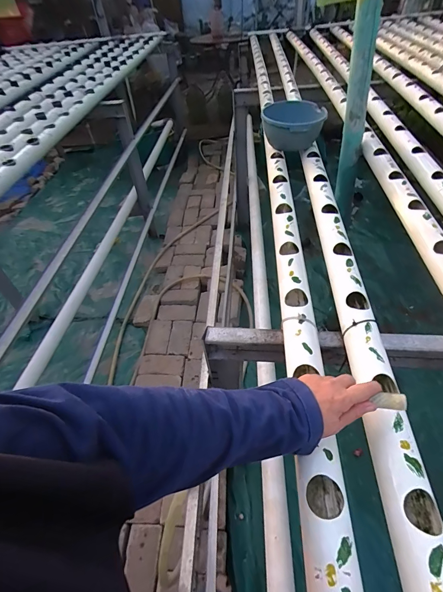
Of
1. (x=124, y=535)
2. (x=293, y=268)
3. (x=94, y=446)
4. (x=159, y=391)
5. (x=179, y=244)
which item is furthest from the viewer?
(x=179, y=244)

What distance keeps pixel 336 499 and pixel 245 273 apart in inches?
63.20

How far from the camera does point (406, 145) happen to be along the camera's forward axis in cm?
95.9

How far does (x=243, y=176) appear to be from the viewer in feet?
7.344

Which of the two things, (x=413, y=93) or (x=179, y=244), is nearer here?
(x=413, y=93)

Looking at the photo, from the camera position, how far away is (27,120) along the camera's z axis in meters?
1.334

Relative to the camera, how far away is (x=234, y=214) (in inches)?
91.11

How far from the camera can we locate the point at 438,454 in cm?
125.4

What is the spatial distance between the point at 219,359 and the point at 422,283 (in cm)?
160.1

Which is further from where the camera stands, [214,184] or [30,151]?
[214,184]

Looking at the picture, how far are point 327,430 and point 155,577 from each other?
0.969 meters

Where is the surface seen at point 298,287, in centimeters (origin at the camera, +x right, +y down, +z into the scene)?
(15.4, -1.8, 60.3)

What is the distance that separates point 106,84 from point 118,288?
117.8 centimetres

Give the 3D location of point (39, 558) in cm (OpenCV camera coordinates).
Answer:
(-11.1, 16.0, 18.5)

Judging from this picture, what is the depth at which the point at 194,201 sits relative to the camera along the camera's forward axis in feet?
8.317

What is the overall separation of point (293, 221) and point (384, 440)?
50.4 centimetres

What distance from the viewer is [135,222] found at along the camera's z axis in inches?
98.79

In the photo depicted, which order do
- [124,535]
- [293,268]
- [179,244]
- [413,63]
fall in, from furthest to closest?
[179,244] → [413,63] → [124,535] → [293,268]

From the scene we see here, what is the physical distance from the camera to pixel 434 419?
1.369 metres

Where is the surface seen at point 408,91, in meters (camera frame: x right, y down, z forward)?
(0.806, -0.878, 1.304)

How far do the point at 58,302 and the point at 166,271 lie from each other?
2.338 feet

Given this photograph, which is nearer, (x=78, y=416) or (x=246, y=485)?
(x=78, y=416)

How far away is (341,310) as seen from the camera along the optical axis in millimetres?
571
